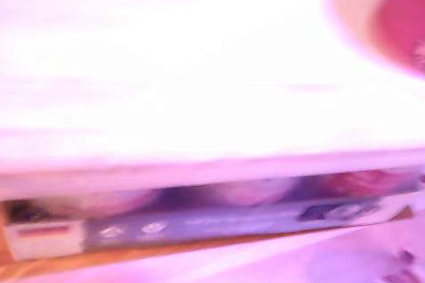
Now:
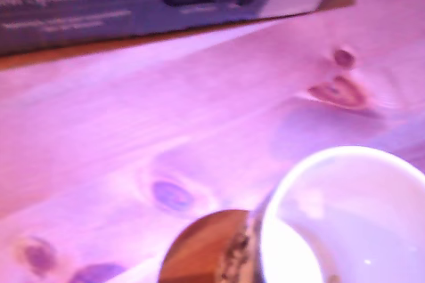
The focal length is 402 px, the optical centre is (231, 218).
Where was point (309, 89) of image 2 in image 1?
[384, 278]
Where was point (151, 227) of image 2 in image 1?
out of view
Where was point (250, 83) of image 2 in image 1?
[342, 270]
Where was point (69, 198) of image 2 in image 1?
out of view
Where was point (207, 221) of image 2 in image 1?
out of view
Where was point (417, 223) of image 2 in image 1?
out of view
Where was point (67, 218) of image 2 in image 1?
out of view
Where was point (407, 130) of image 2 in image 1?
out of view
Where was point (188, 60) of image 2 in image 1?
[301, 252]
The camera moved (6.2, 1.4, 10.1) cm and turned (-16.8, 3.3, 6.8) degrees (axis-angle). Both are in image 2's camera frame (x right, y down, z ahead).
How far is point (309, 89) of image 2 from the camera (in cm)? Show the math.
Same point in image 1: (384, 278)
Lens distortion: small
With the camera's turn undone = (384, 278) rotated by (16.8, -3.3, -6.8) degrees = (358, 142)
Parallax in y = 142 - 89 = 53 px
Pixels from centre = 142 - 218 = -76 px
Depth = (focal length * move down - pixels from centre * move ahead) / parallax = (402 * 1.4 - (-76) * 10.1) / 53 = (562.8 - (-767.6)) / 53 = 1330.4 / 53 = 25.1 cm
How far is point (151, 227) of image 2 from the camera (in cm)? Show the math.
Same point in image 1: out of view, so can't triangulate
Depth by eye ≈ 20.4 cm
